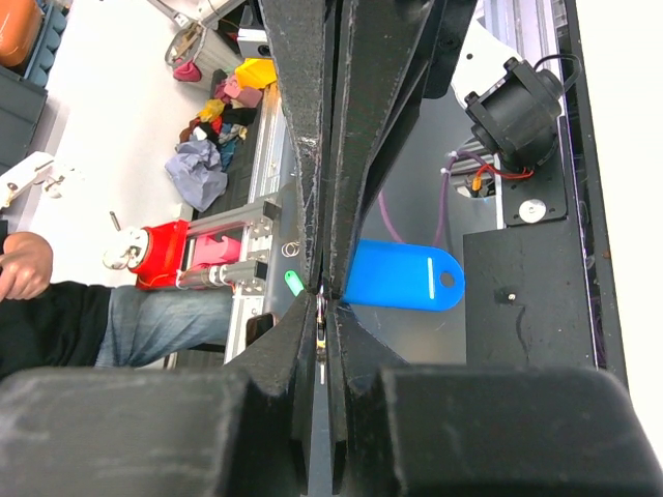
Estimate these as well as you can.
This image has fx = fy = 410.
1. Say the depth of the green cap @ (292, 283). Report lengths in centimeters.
approx. 69.4 cm
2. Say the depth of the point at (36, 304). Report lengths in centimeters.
approx. 97.4 cm
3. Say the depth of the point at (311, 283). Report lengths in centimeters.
approx. 11.9 cm
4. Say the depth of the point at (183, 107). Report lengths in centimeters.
approx. 256.5 cm
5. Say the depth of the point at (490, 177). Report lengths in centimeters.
approx. 53.3 cm
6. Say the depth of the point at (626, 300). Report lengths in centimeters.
approx. 40.8 cm
